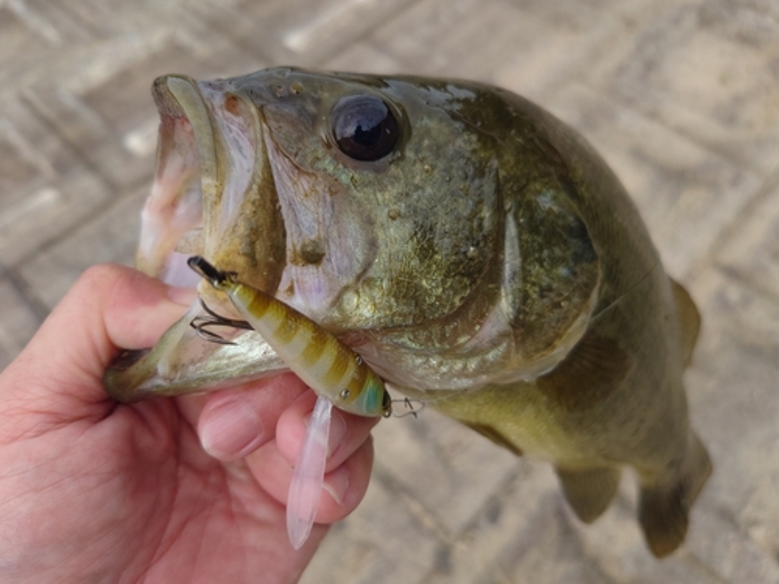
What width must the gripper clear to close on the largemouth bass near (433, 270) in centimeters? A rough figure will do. 9 centimeters.
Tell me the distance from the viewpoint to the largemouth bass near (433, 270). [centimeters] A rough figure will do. 26 centimeters.
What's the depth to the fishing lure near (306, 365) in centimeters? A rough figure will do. 24 centimeters.
